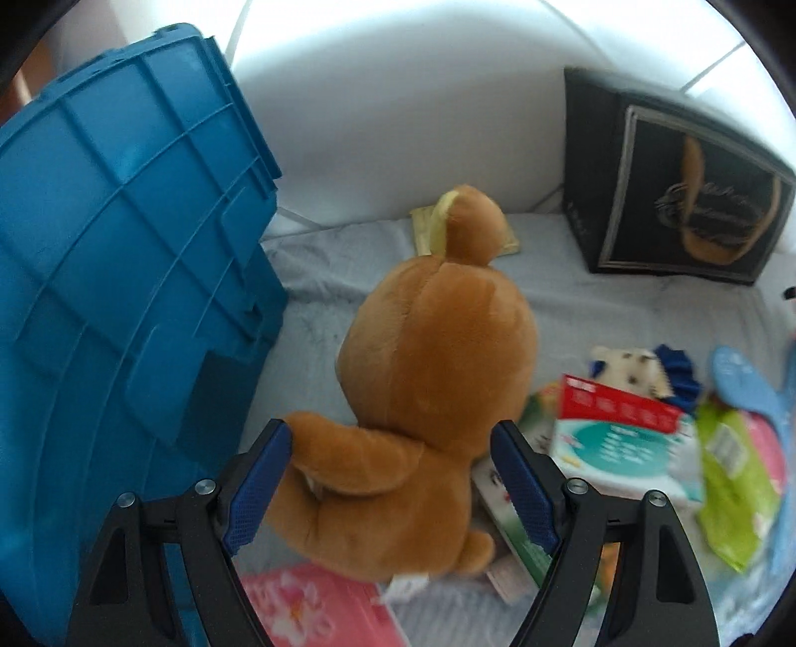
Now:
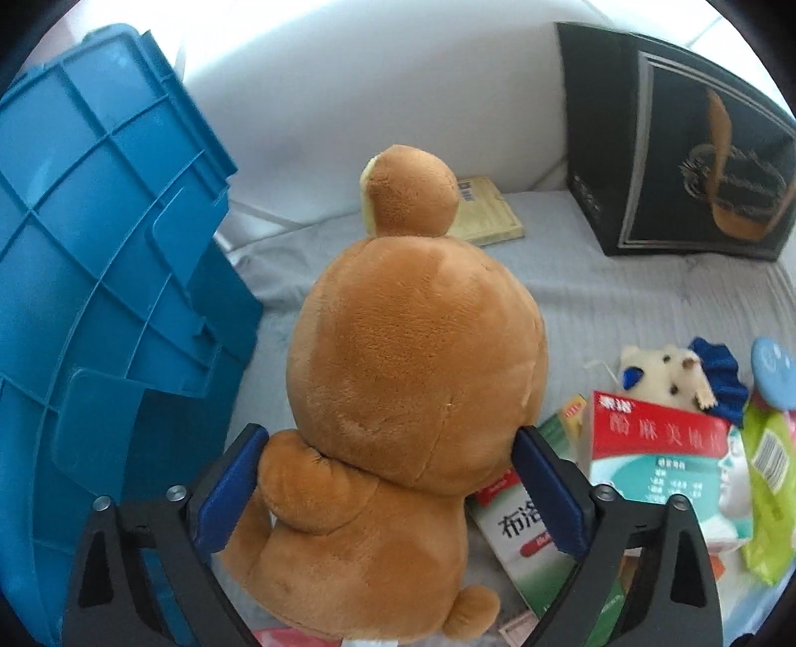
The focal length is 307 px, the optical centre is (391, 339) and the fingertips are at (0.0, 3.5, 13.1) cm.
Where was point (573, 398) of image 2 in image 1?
[550, 383]
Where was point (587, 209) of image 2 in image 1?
[577, 232]
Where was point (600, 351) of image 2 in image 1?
[574, 347]
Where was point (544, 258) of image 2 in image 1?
[535, 272]
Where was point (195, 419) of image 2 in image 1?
[240, 380]
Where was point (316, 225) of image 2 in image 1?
[337, 228]
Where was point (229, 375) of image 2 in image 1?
[258, 352]
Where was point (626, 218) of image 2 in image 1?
[606, 242]
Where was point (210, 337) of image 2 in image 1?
[258, 314]
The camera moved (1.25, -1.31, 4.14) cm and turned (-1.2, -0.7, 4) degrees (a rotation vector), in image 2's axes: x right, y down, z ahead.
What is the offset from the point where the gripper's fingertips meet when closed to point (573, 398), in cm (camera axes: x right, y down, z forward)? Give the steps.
Match in image 1: (550, 383)
Lens distortion: too large to triangulate
Depth by eye ≈ 13.6 cm
Right of the camera ≈ 9.4 cm
Down from the camera ≈ 3.1 cm
Offset = (right, down, depth) - fingertips = (9.4, 3.1, 13.6) - (0.0, 3.5, 13.1) = (9.4, -0.4, 0.5) cm
Between the fingers? no
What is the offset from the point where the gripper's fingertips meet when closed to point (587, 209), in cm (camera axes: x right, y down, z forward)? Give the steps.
Match in image 1: (577, 232)
Lens distortion: too large to triangulate
Depth by eye ≈ 20.9 cm
Right of the camera ≈ 17.0 cm
Down from the camera ≈ -11.2 cm
Offset = (right, down, depth) - fingertips = (17.0, -11.2, 20.9) - (0.0, 3.5, 13.1) = (17.0, -14.7, 7.8) cm
Between the fingers? no
